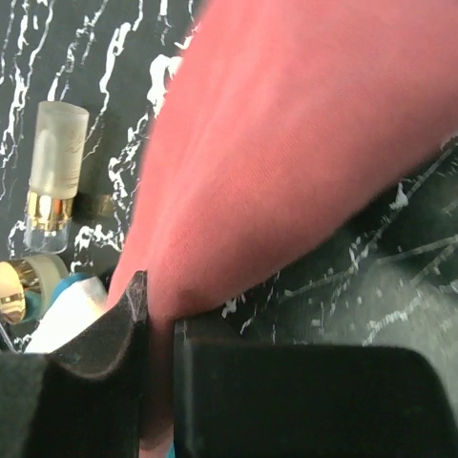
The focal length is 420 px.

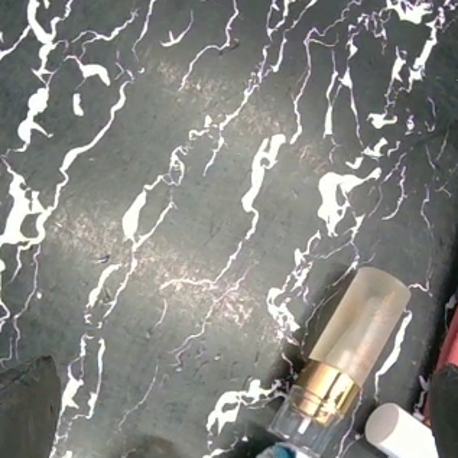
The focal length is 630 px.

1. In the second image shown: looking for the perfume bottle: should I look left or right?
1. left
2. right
2
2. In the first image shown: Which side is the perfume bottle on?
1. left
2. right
1
